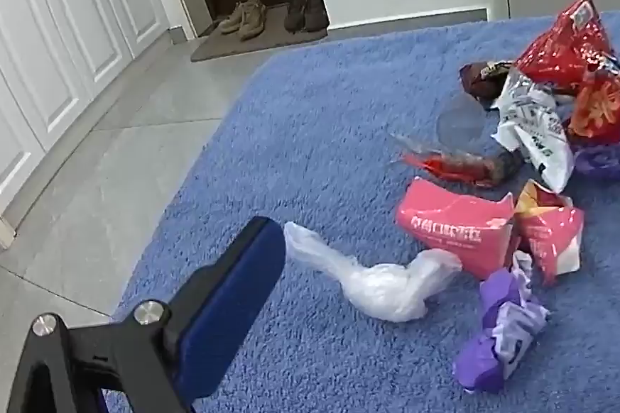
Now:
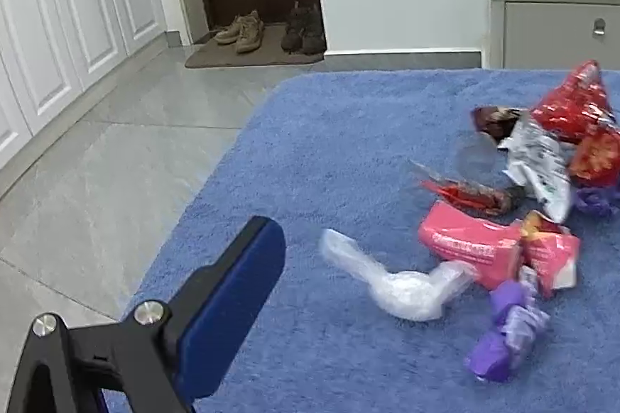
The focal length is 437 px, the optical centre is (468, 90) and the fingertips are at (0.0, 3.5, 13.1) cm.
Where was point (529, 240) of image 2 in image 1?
[525, 217]
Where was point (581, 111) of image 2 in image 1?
[576, 57]
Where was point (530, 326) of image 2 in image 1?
[525, 326]
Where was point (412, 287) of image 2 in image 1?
[386, 285]
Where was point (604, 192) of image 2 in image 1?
[613, 151]
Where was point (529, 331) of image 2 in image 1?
[523, 333]
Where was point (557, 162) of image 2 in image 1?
[553, 119]
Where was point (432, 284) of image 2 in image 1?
[408, 279]
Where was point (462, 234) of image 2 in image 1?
[444, 216]
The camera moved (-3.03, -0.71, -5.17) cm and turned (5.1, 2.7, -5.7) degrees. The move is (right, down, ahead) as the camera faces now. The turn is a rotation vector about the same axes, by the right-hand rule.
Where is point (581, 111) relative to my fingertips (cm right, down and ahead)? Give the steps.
Match in image 1: (576, 57)
Lens distortion: small
Corrected for the turn = (576, 57) rotated by (-5.1, -2.7, 5.7) degrees = (555, 106)
Shift in x = 555 - 581 = -26 px
Pixels from centre = 555 - 468 = 87 px
Depth = (focal length · move right - pixels from centre · move ahead) / shift = (437 · (-3.03) - 87 · (-5.17)) / (-26) = (-1324.11 - (-449.79)) / (-26) = -874.32 / (-26) = 33.6 cm
Right of the camera ≈ 8.9 cm
Down from the camera ≈ 1.7 cm
From the fingertips = (right, down, depth) - fingertips = (8.9, 1.7, 33.6) - (0.0, 3.5, 13.1) = (8.9, -1.8, 20.5) cm
Between the fingers? no
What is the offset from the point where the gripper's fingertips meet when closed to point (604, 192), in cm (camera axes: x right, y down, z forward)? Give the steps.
Match in image 1: (613, 151)
Lens distortion: too large to triangulate
Estimated depth ≈ 32.5 cm
Right of the camera ≈ 10.7 cm
Down from the camera ≈ 8.0 cm
From the fingertips = (right, down, depth) - fingertips = (10.7, 8.0, 32.5) - (0.0, 3.5, 13.1) = (10.7, 4.5, 19.4) cm
Between the fingers? no
